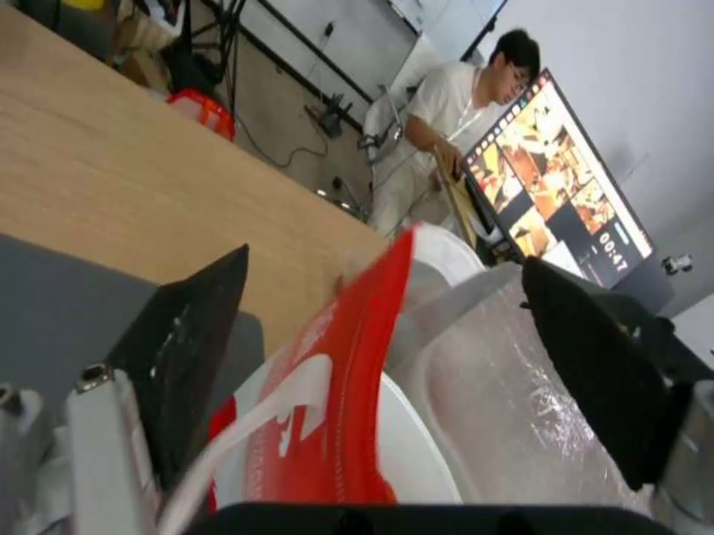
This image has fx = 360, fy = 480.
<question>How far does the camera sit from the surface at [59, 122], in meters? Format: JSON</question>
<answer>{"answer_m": 0.421}</answer>
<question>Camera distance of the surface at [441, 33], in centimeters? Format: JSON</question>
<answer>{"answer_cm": 283.8}</answer>
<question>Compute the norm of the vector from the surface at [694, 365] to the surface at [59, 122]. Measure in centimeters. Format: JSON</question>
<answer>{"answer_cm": 56.5}</answer>
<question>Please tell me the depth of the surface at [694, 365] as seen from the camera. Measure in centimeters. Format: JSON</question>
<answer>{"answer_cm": 7.8}</answer>
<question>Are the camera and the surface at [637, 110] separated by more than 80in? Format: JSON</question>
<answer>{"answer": true}</answer>
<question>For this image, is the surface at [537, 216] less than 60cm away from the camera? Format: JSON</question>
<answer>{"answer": false}</answer>
